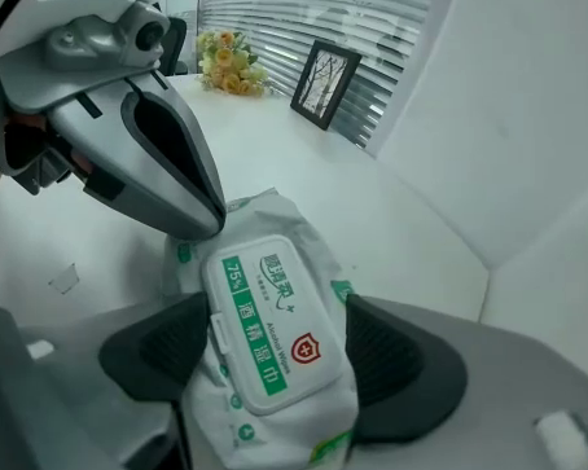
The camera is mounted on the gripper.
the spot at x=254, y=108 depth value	363 millimeters.
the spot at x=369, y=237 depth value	235 millimeters.
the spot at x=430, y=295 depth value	212 millimeters.
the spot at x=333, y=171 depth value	294 millimeters.
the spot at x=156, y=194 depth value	76 millimeters.
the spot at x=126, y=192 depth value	69 millimeters.
